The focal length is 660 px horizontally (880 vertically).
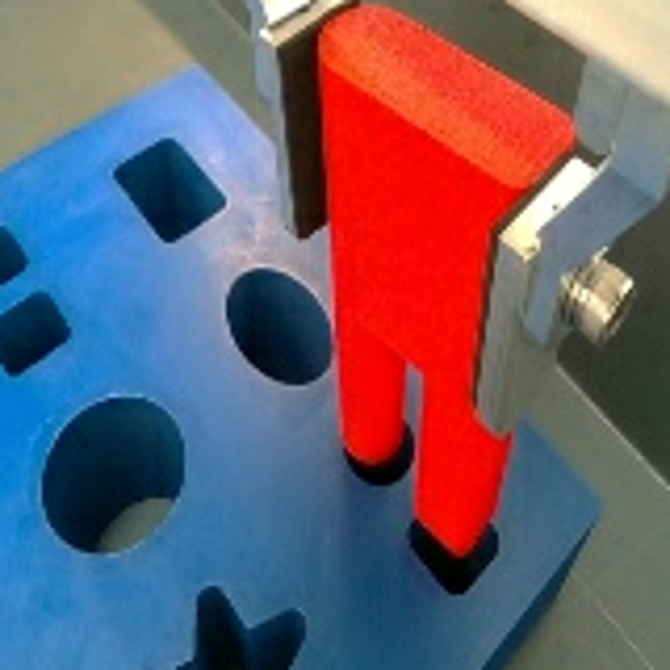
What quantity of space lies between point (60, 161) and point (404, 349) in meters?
0.19

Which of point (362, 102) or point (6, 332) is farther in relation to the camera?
point (6, 332)

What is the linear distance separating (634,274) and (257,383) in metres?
0.15

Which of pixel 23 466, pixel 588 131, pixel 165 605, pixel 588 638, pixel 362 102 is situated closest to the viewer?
pixel 588 131

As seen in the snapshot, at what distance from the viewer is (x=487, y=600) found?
0.18 metres

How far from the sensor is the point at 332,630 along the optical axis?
0.586 feet

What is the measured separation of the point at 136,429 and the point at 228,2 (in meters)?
0.26

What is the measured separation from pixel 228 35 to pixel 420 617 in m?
0.32

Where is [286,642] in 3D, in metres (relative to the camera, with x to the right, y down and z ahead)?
(-0.015, 0.070, 0.193)

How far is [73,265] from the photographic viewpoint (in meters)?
0.25

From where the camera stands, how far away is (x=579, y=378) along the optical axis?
28.2cm

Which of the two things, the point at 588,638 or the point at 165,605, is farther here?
the point at 588,638

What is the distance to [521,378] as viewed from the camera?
124 mm

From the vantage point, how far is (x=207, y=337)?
23.1cm

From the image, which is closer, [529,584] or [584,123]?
[584,123]

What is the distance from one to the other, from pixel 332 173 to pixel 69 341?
0.13 m

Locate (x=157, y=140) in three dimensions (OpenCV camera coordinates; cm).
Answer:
(-7.3, -6.0, 28.3)

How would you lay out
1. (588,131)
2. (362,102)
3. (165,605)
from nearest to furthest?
(588,131) → (362,102) → (165,605)

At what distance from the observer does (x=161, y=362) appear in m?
0.23

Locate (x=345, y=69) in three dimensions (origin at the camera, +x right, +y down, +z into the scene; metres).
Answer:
(0.002, -0.037, 0.127)

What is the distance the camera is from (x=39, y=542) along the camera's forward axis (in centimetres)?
19.2

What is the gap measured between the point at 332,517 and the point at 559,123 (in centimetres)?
11.4

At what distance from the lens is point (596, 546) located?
0.24 meters
